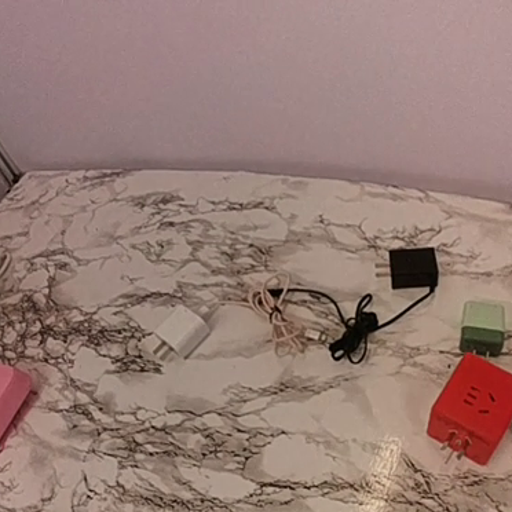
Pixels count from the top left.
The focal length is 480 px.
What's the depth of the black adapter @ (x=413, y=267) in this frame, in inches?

18

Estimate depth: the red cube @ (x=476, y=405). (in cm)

33

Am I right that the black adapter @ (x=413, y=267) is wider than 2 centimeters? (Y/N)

Y

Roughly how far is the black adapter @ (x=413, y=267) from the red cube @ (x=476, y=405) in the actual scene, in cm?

18

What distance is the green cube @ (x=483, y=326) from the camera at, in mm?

402

